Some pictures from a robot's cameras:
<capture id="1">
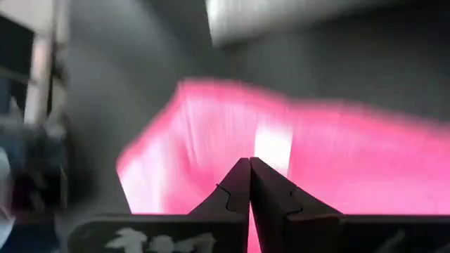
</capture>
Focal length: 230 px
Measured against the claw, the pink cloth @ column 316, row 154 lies right.
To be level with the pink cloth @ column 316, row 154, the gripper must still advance 0.023 m.
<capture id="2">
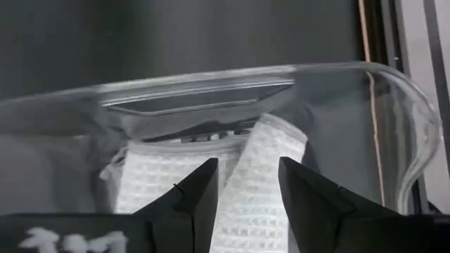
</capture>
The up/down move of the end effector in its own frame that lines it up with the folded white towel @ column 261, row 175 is 0.019 m down.
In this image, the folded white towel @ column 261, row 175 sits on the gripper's right.
